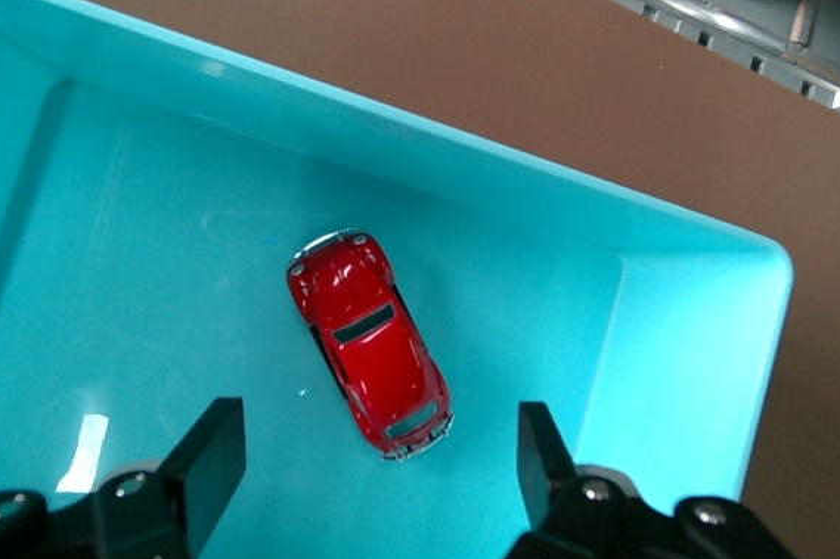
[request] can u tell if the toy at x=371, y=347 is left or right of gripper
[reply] Left.
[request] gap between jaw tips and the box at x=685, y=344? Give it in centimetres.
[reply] Approximately 16.2 cm.
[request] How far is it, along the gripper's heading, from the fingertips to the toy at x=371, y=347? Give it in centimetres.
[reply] Approximately 8.7 cm.
